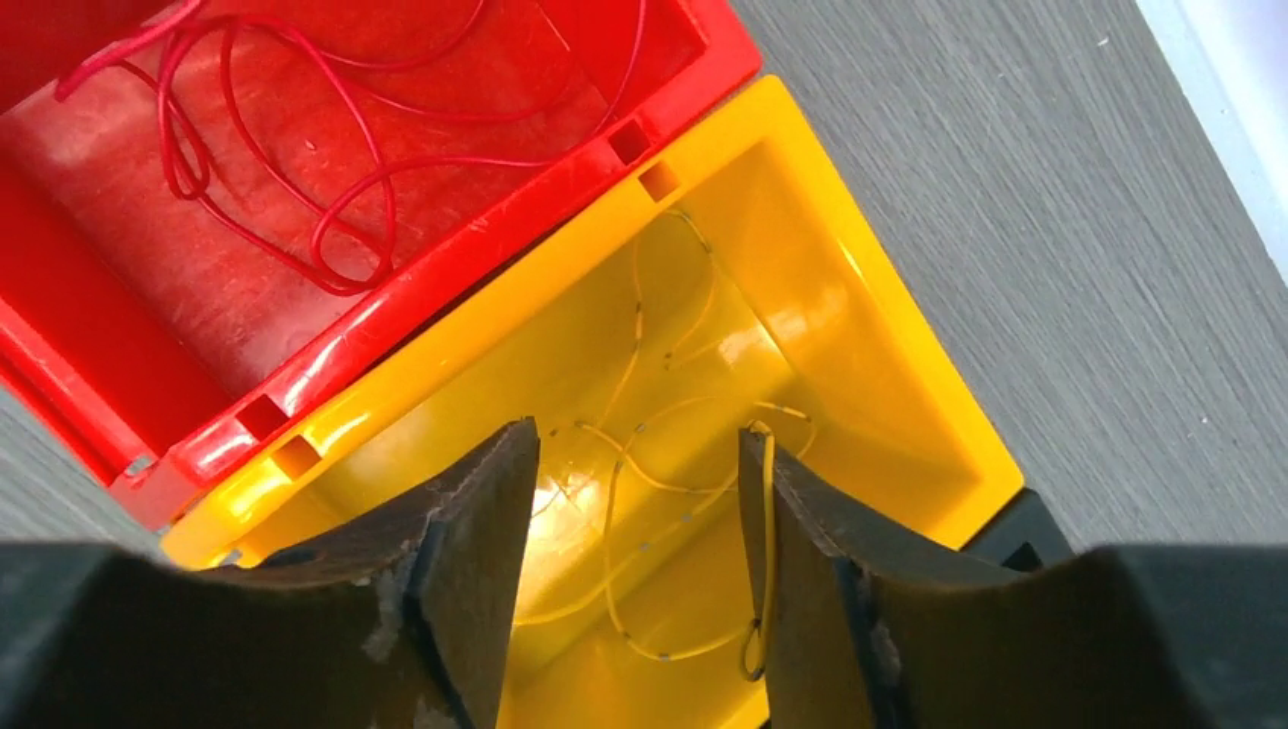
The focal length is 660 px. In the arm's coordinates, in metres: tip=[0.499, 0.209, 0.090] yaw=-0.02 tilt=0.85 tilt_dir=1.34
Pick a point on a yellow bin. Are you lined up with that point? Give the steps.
Yellow bin: pixel (708, 310)
Going straight down, the gripper lands at: (589, 405)
Error right in the image: about 0.040 m
Error up in the image: about 0.031 m
Image right, in the arm's axes = (cos(yaw), sin(yaw)) = (cos(-0.02), sin(-0.02)) = (1.000, -0.020)
Image up, in the arm's axes = (-sin(yaw), cos(yaw)) = (0.020, 1.000)
Move = error right * image right + error up * image up = 0.040 * (1.000, -0.020) + 0.031 * (0.020, 1.000) = (0.041, 0.030) m
Goal = tip + move = (0.499, 0.209) + (0.041, 0.030) = (0.540, 0.239) m
Distance to move = sqrt(0.041^2 + 0.030^2) = 0.051 m
Lined up (within 0.02 m)? 0.051 >= 0.02, so no
